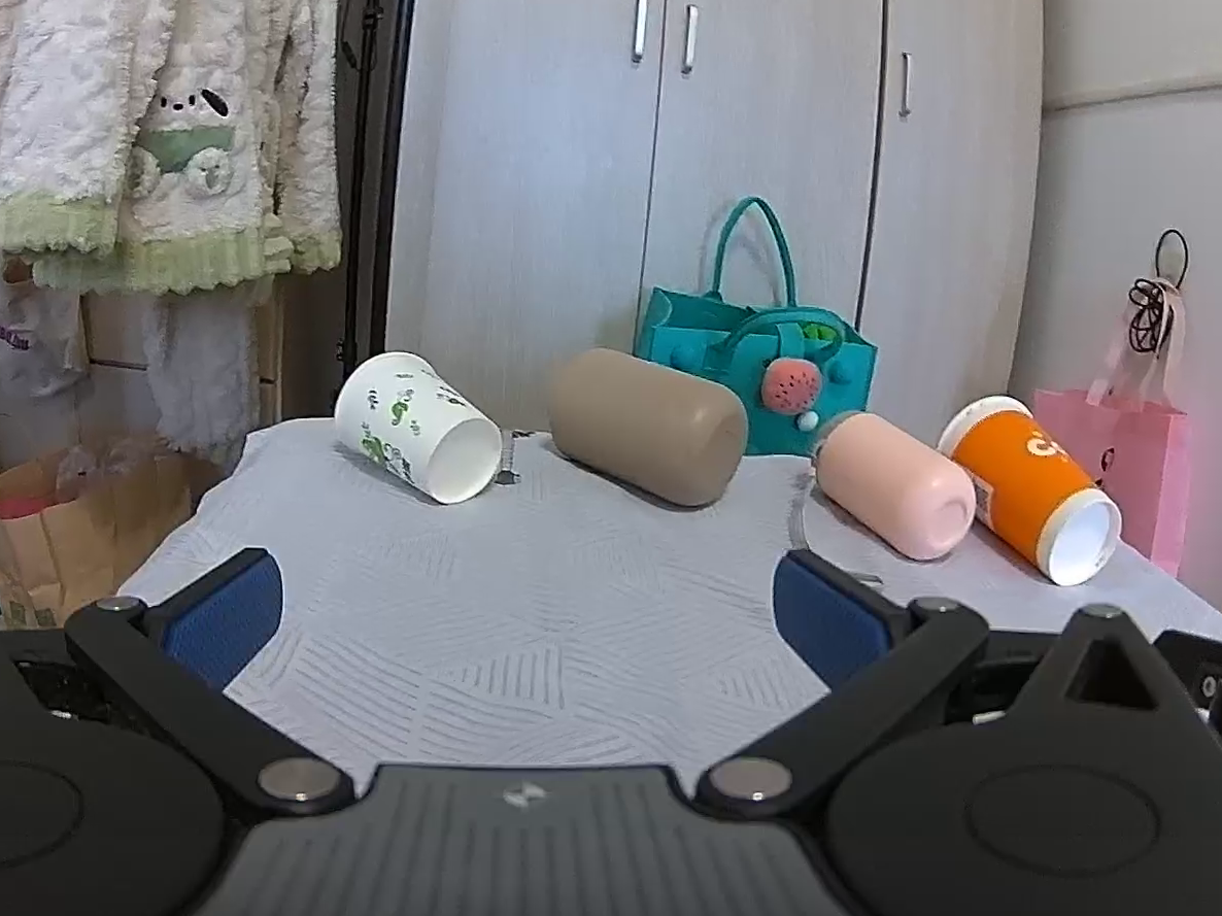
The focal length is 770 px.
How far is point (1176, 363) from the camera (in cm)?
74.7
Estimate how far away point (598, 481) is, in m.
0.473
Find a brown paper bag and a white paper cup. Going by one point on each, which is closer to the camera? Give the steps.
Brown paper bag: at (66, 556), depth ≈ 82.4 cm
White paper cup: at (398, 412), depth ≈ 41.8 cm
Comparison: 41.8 < 82.4
Answer: white paper cup
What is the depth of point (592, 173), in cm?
101.1
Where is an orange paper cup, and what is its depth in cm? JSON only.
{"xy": [1039, 501], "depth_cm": 37.6}
